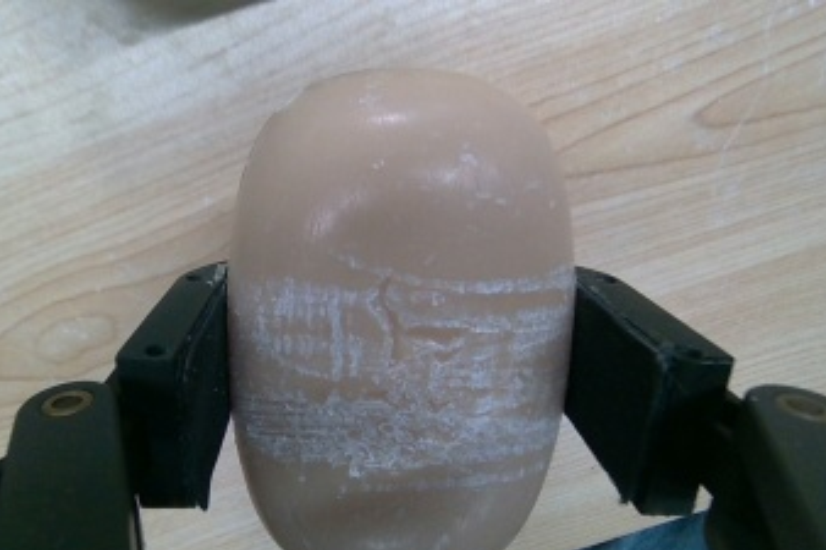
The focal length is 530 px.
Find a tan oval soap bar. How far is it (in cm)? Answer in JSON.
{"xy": [402, 262], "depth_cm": 6.7}
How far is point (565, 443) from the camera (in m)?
0.168
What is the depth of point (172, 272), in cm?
14.9
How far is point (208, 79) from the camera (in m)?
0.137
